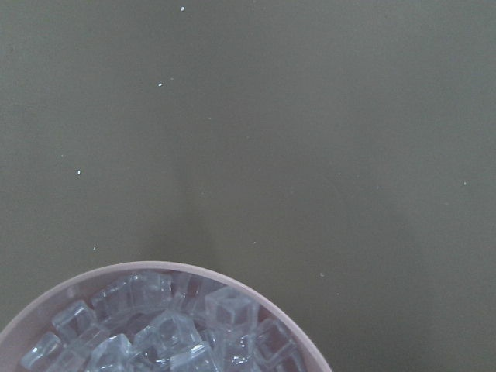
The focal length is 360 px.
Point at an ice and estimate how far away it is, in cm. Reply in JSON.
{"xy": [197, 359], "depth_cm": 20.5}
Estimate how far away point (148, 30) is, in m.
0.29
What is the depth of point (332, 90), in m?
0.28
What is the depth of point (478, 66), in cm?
27.3
